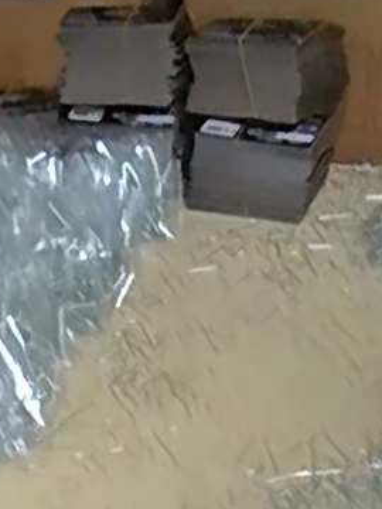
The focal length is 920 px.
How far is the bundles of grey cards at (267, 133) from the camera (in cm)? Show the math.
Opposite edges: (265, 19), (265, 220)
Physical size ≈ 16.3 cm
Apparent size = 220 − 19 = 201 px
Depth = focal length × physical size / apparent size = 920 × 16.3 / 201 = 74.6 cm
